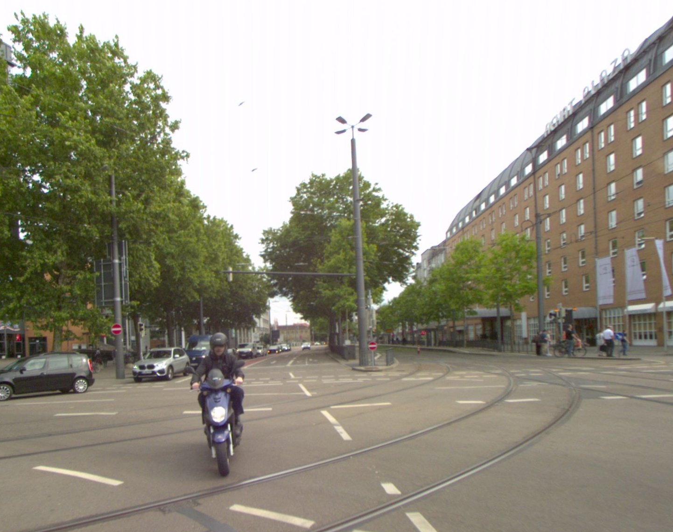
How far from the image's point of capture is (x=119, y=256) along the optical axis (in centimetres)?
2232

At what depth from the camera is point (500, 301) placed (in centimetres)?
4062

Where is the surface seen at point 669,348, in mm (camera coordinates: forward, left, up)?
(38165, -25433, -6939)

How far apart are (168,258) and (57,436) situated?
24870 millimetres

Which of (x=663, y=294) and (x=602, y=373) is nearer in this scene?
(x=602, y=373)

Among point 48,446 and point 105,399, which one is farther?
point 105,399

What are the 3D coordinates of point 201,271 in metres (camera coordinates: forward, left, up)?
(34.70, 11.59, -0.39)

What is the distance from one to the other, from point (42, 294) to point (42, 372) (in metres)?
10.8

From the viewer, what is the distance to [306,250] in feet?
152

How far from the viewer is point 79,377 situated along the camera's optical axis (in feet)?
46.0

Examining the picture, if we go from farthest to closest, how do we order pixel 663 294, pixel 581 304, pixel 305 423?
1. pixel 581 304
2. pixel 663 294
3. pixel 305 423

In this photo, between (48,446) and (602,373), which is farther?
(602,373)

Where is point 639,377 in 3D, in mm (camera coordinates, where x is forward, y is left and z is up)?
(16426, -10181, -4038)

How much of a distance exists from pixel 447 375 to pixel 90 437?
15319 mm

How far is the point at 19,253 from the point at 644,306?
49.5 metres

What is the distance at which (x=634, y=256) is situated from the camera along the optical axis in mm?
37811

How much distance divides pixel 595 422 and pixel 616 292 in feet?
145

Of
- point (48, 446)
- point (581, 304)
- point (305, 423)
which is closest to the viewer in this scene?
point (48, 446)

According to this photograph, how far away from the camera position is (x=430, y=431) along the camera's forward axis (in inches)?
300

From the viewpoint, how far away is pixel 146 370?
18.9 meters

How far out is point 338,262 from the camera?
35139mm

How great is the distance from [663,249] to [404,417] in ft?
110

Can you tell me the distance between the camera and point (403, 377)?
18.6 m
